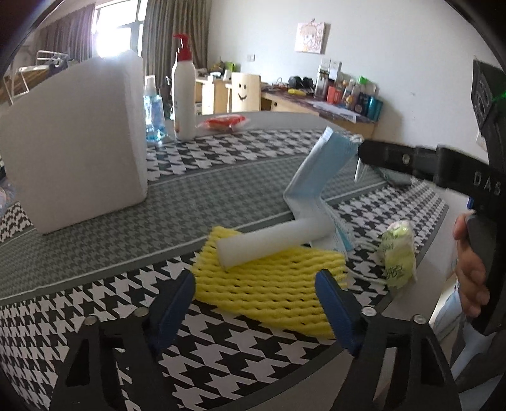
Prompt: Looking from the camera, on which side of the white foam tube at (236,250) would you find the green packet at (396,250), left or right?
Response: right

Prompt: In the camera's view, which way would the white foam tube need to slide to line up with the green packet at (396,250): right or left?
Response: right

